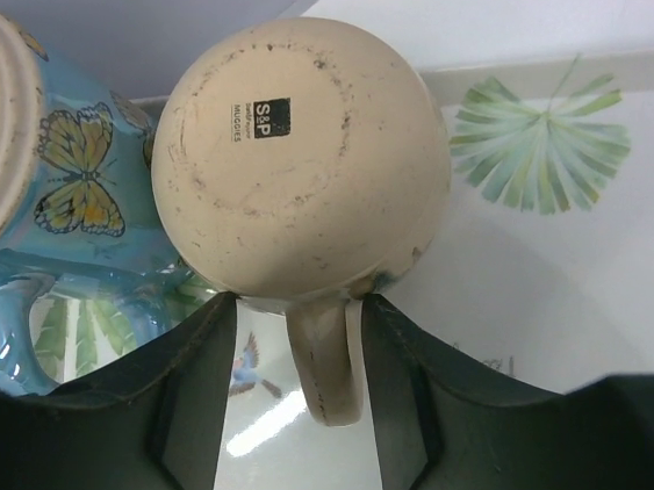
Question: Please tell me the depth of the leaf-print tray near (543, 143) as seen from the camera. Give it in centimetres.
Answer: 19.6 cm.

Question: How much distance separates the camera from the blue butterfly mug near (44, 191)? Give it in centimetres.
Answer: 11.5 cm.

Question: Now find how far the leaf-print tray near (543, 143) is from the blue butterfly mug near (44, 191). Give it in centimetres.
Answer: 18.5 cm.

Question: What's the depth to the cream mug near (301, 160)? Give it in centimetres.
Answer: 11.4 cm.

